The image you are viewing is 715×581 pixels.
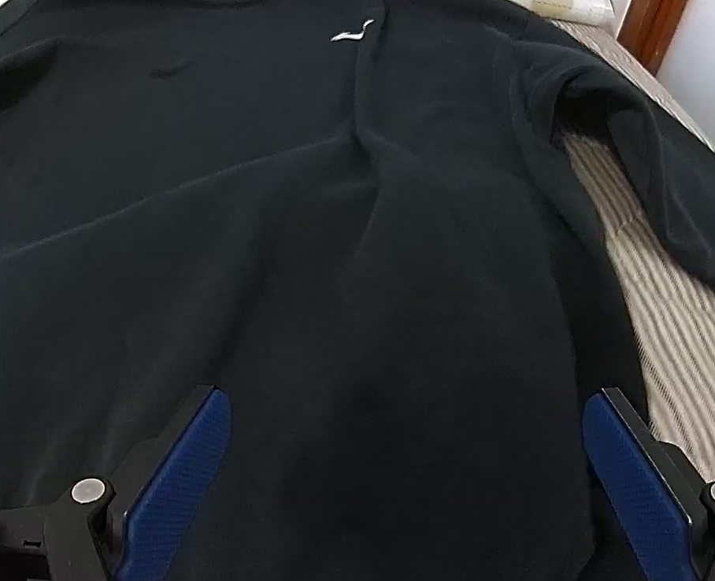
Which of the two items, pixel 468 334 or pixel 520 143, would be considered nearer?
pixel 468 334

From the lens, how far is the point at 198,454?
0.098 meters

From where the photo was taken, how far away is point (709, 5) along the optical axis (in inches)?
16.24

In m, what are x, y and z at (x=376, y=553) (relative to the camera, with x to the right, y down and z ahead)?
(0.005, 0.092, 0.154)

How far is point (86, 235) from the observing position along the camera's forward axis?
224mm

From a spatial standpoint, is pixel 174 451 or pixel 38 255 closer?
pixel 174 451

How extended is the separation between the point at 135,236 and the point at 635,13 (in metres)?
0.657

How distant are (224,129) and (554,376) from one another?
229mm

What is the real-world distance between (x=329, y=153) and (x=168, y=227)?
0.094 meters

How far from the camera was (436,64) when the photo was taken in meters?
0.337

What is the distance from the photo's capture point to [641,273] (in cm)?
25.7

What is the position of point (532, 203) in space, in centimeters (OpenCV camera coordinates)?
(9.2, -4.5, 24.3)

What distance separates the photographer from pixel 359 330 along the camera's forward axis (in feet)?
0.645

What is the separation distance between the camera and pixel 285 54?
1.111ft

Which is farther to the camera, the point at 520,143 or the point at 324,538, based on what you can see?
the point at 520,143

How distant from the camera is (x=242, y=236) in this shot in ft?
0.726

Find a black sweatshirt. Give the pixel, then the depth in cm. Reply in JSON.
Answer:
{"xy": [241, 235], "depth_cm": 22.2}

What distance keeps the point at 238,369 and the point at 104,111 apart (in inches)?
8.83
